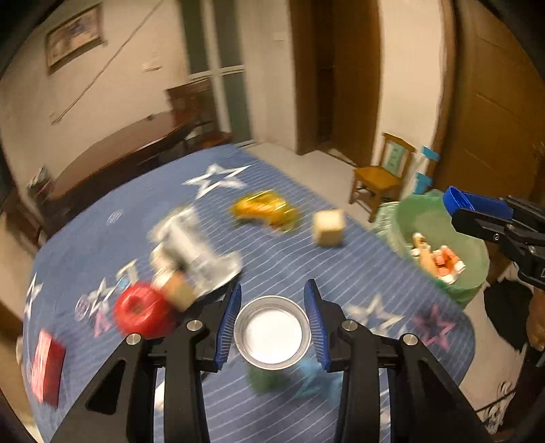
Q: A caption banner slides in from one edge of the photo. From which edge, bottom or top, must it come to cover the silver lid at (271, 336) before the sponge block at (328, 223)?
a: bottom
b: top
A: a
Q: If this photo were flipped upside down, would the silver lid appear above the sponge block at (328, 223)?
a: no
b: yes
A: b
